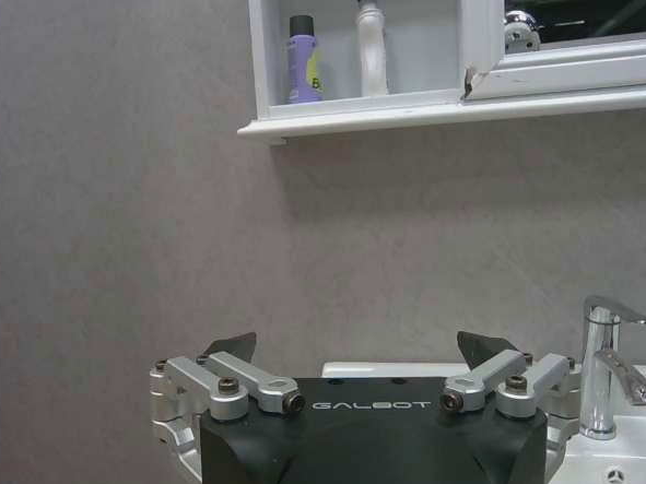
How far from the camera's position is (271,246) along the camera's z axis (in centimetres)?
71.8

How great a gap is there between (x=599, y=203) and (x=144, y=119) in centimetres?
73.5

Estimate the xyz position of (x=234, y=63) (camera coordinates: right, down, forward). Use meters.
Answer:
(-0.144, -0.291, 0.700)

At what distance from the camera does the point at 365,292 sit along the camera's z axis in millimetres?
692

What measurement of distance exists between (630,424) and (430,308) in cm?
31.5

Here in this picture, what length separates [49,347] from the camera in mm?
848

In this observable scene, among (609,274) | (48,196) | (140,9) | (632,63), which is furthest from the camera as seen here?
(48,196)

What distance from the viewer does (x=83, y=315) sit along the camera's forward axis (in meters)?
0.821

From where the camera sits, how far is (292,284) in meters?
0.720

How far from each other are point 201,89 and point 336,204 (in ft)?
0.982

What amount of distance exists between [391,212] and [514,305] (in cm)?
23.5

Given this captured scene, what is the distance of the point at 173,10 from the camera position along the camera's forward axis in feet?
2.325

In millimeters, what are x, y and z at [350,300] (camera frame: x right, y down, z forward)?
(45, 96, 700)

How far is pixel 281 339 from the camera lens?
739 mm

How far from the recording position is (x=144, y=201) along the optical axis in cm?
76.2

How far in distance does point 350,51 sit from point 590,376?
57.3 centimetres

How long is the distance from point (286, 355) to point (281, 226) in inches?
8.80

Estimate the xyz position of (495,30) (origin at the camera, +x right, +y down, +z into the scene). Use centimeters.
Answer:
(20.8, -25.5, 50.5)

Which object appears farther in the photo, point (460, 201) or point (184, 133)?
point (184, 133)

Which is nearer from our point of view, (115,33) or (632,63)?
(632,63)

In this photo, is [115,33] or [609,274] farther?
[115,33]

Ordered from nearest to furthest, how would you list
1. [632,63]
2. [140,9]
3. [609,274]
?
1. [632,63]
2. [609,274]
3. [140,9]

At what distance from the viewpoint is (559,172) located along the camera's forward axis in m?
0.605
